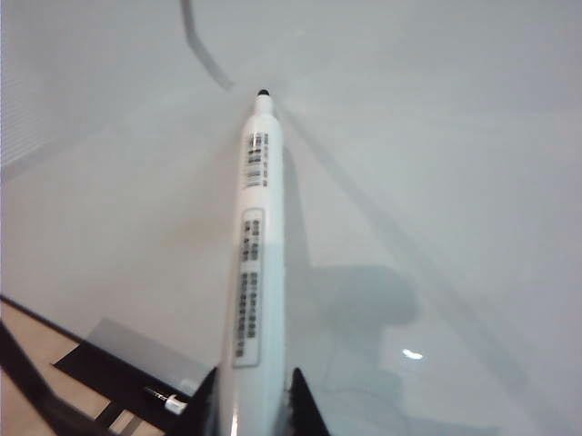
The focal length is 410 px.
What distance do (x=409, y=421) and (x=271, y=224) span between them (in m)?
0.202

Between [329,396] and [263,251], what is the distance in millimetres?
212

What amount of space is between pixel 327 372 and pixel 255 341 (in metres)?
0.195

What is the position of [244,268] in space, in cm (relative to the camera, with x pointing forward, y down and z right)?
(10.8, 1.4, -1.4)

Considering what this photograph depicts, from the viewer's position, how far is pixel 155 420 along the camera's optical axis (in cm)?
41.2

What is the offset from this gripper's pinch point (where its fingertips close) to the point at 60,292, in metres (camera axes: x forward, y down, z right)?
(0.333, 0.041, -0.234)

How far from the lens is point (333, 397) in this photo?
28.6 cm

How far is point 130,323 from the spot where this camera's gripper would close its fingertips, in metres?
0.332

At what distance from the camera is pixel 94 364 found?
0.460 metres

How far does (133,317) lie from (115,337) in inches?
2.84

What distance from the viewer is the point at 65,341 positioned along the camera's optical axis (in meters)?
0.491

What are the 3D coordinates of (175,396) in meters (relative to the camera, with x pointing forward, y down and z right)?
(0.417, 0.181, -0.121)

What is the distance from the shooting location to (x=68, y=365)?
18.29 inches

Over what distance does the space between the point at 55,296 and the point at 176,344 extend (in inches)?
6.86

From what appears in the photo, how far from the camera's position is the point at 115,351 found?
0.450 meters

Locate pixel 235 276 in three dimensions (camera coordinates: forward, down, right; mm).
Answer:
(107, 16, -16)

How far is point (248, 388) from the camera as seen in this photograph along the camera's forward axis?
8.6cm

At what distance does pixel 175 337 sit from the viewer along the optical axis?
35.7 cm

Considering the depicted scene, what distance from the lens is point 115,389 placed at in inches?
17.21

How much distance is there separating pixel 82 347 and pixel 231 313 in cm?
46.1
